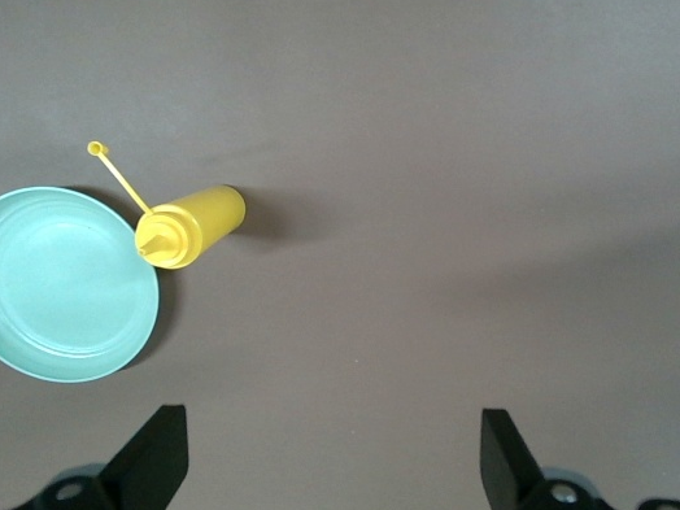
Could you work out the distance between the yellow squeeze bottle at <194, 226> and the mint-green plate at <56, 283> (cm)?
24.2 cm.

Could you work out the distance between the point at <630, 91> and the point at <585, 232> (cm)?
13.9 cm.

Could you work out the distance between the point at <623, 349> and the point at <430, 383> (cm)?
20.5 cm.

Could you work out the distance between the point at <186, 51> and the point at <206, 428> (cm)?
38.8 cm.

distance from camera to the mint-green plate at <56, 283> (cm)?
52.4 cm.

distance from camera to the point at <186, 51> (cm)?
46.8 cm.

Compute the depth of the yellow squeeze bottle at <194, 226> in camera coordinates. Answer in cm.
37.1 cm.

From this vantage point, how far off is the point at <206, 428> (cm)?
55.8 cm.

